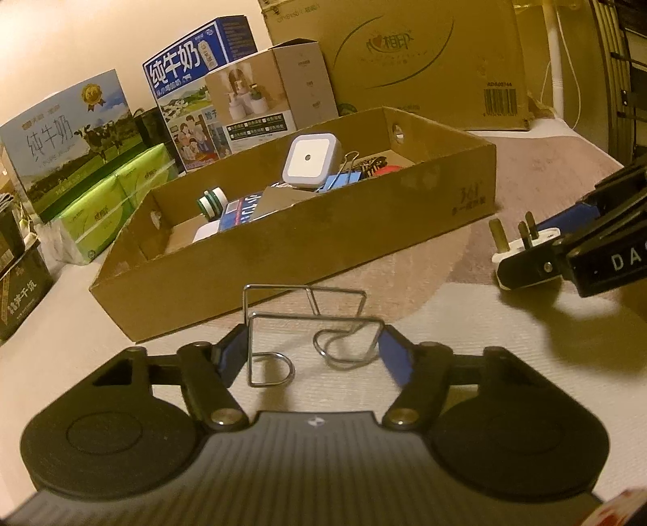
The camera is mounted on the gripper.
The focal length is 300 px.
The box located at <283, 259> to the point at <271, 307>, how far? 38 millimeters.
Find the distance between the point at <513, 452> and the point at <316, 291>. 179 millimeters.
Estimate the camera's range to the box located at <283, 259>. 203 millimeters.
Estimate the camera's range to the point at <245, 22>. 418 millimeters.
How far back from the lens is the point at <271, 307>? 214 millimeters.
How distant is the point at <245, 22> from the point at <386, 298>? 537 millimeters.
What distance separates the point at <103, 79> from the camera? 402 millimeters.
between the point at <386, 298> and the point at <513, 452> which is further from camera The point at <386, 298>.
